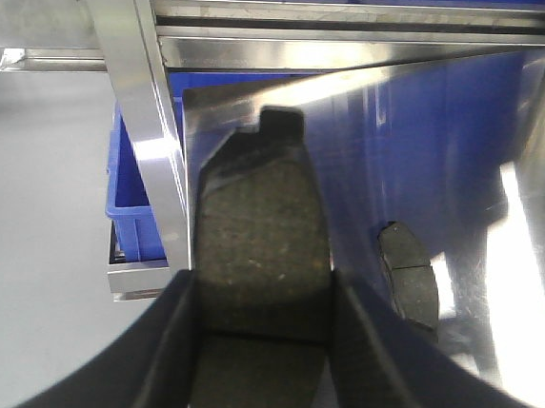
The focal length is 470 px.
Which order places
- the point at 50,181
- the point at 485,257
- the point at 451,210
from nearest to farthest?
the point at 485,257 → the point at 451,210 → the point at 50,181

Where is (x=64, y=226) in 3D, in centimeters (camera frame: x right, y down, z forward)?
(-63.8, 7.0, 144.2)

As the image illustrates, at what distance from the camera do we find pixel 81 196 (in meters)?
1.533

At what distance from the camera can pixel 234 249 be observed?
0.110 meters

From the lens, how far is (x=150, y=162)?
25.40 inches

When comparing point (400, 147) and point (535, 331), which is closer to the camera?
point (535, 331)

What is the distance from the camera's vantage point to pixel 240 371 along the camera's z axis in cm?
11.6

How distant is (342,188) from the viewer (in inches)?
18.02

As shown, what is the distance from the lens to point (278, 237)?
111 millimetres

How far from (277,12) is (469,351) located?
43.9cm

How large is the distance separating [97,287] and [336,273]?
4.236ft

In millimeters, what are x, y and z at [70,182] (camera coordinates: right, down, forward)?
(-680, -74, 1581)

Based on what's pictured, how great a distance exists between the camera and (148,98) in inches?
22.52

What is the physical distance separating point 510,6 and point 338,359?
0.700 metres

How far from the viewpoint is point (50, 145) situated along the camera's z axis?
1.714 metres

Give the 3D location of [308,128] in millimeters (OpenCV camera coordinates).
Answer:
(40, -84, 519)

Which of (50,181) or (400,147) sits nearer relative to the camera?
(400,147)

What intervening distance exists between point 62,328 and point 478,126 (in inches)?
43.23

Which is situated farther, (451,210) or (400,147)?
(400,147)

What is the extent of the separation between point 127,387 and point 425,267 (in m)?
0.346

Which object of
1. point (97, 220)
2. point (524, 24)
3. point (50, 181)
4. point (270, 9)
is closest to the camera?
point (270, 9)

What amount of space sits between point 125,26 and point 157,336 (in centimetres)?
48.9

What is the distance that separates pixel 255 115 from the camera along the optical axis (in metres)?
0.525
